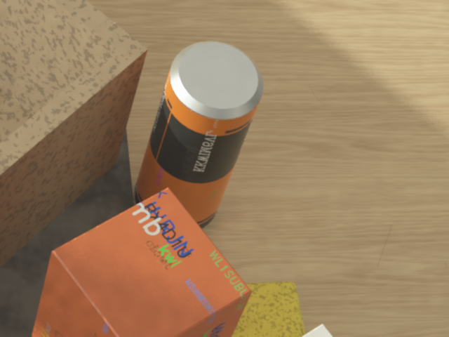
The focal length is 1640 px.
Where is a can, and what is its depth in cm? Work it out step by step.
Position in the image: (200, 127)
Edge pixels: (157, 115), (242, 146)
Apparent size = √((242 − 157)² + (146 − 115)²) = 90 px
Real size ≈ 5.2 cm
Distance = focal length × real size ÷ apparent size = 1640 × 5.2 ÷ 90 = 94.8 cm
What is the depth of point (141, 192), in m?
0.991
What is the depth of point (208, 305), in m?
0.779
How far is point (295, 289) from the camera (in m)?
0.957
